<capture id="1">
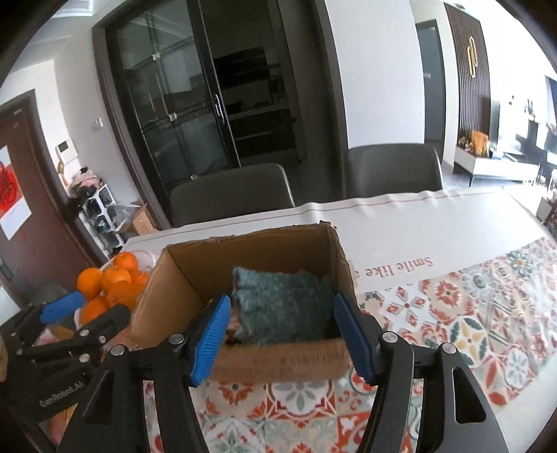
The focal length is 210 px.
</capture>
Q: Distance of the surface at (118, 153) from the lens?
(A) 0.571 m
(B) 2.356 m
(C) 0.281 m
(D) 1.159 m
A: D
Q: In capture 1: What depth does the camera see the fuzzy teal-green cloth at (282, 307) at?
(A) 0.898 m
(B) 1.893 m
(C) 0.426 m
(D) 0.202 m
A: D
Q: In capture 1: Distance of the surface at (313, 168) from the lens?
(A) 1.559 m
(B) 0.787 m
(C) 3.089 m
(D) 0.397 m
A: A
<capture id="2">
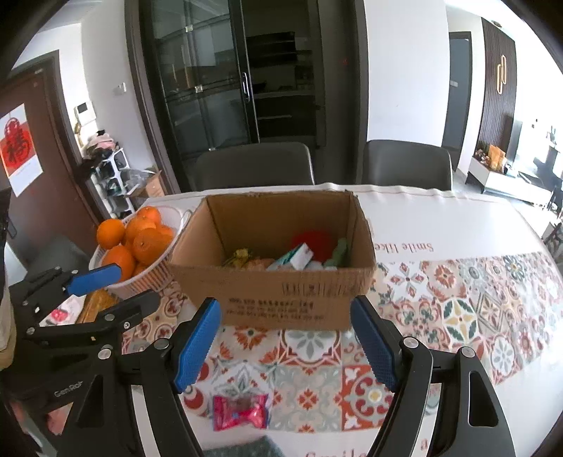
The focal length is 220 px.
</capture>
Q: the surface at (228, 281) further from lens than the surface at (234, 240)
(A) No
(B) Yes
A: A
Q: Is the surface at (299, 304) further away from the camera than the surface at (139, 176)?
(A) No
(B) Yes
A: A
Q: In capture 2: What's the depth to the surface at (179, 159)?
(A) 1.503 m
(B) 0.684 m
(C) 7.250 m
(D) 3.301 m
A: A
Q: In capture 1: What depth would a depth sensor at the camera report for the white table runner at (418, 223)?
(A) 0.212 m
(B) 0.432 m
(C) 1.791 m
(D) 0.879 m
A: B
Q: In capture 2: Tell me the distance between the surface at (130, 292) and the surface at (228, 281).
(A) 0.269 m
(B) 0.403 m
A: A
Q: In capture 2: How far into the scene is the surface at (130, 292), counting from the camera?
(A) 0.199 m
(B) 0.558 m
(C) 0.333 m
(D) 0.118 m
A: C
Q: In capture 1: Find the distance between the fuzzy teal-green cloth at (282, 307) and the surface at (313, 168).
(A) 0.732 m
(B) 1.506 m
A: B
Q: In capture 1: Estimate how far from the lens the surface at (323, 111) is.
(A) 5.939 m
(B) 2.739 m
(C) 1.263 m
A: C
